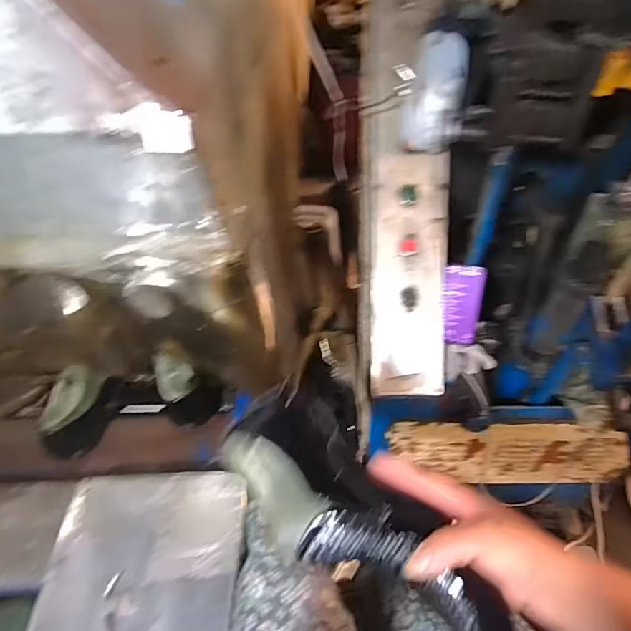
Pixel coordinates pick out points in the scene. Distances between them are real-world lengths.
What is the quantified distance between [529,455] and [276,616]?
2.454 feet

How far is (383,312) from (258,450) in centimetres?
50.7

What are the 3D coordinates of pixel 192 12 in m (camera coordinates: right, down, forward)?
(-0.105, -0.267, 0.488)

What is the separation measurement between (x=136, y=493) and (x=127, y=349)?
21.6 cm

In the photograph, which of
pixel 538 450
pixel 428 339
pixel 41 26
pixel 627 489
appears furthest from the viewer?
pixel 627 489

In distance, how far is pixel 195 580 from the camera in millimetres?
564

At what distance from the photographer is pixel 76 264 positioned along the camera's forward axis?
1.741 ft

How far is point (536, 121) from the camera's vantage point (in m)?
0.66

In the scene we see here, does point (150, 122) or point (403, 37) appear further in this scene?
point (403, 37)

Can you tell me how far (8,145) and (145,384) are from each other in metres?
0.48

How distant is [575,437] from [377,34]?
85.6 centimetres

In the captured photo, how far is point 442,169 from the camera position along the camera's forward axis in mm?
846

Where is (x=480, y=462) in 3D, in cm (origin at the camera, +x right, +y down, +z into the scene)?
(36.6, 32.6, 100.3)

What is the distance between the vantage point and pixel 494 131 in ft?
2.27

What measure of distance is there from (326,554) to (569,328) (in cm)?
60.6

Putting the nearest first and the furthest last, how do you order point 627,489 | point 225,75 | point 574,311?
point 225,75, point 574,311, point 627,489

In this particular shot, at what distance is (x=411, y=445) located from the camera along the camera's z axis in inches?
39.09

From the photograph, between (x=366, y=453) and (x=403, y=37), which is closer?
(x=403, y=37)

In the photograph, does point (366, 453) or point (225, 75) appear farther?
point (366, 453)

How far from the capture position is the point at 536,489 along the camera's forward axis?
109.4 cm

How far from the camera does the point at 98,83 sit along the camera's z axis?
41.0cm

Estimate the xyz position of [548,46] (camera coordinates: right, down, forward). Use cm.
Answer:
(27.3, -30.7, 56.6)

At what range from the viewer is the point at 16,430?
93.7 cm
